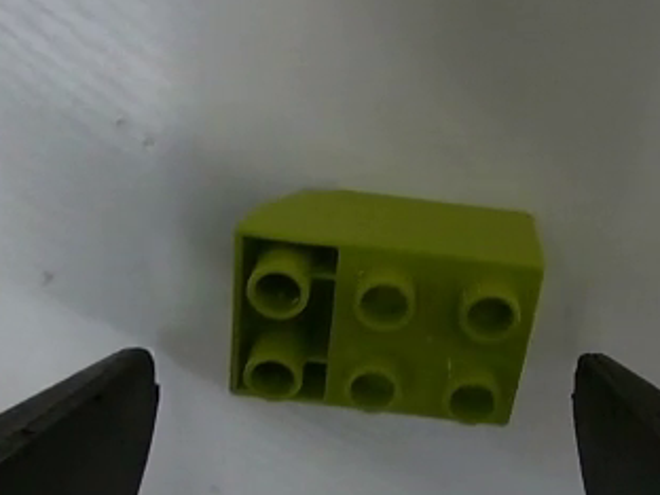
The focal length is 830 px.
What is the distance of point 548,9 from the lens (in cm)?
12.4

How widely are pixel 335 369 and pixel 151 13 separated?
0.062 m

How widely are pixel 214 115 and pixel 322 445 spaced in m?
0.070

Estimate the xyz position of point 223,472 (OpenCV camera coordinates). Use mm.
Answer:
(-22, 47, 173)

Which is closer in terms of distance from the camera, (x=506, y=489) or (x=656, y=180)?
(x=656, y=180)

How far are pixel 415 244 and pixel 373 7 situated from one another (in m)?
0.037

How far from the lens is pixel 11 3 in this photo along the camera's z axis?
133 millimetres

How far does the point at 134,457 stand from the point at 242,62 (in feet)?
0.221

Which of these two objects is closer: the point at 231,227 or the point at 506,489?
the point at 231,227

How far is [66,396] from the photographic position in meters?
0.120

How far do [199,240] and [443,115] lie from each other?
4.8cm

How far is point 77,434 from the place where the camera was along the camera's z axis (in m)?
0.116

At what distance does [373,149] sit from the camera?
0.451ft

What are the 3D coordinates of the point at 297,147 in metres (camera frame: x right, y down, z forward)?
(-0.005, -0.017, 0.139)

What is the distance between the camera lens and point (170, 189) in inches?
5.70

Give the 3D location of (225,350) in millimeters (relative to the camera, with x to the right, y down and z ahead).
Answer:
(-20, 19, 159)

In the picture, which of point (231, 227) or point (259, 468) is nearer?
point (231, 227)

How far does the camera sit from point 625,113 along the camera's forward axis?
130mm

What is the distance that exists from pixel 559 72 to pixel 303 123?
1.64 inches

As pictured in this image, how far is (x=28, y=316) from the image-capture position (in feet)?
0.524

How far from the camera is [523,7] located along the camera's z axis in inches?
4.90
